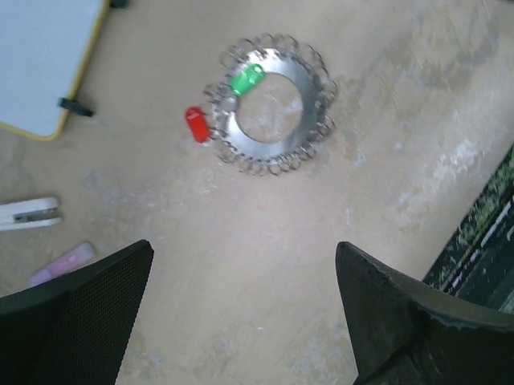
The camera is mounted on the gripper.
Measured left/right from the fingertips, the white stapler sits 31.5 cm left.
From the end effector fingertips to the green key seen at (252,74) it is 29.2 cm.
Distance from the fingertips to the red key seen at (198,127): 28.6 cm.
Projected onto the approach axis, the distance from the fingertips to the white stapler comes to 20.2 cm.
